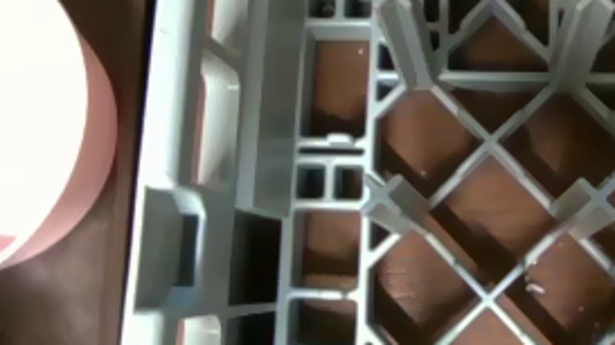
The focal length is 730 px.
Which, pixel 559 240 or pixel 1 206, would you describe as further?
pixel 1 206

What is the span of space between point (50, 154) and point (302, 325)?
0.12m

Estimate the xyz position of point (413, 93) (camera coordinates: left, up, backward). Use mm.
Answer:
(-41, 30, -275)

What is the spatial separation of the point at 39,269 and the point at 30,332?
2.3 cm

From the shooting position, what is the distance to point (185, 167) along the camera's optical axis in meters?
0.19

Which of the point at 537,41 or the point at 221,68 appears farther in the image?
the point at 537,41

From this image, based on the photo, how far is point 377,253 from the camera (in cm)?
26.2

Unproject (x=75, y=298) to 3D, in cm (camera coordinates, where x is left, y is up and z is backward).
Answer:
(8.4, -4.6, -29.6)

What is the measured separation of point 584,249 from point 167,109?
0.506 ft

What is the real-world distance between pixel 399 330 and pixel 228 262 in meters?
0.08

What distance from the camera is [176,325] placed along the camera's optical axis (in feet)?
0.62

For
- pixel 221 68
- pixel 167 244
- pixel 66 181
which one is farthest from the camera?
pixel 66 181

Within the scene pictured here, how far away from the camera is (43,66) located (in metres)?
0.31

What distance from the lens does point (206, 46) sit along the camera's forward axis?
0.20 m

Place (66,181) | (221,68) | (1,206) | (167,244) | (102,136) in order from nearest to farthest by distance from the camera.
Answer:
1. (167,244)
2. (221,68)
3. (66,181)
4. (102,136)
5. (1,206)

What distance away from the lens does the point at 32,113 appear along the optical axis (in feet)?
1.01

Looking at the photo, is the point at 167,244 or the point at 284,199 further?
the point at 284,199

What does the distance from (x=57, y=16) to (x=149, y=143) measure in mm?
100

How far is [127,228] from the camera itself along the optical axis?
29.6 centimetres

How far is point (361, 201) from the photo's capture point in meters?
0.26

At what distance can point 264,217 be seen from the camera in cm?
26.1

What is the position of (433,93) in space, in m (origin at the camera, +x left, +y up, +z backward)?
(-0.048, 0.030, -0.272)

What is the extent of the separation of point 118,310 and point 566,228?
6.58 inches
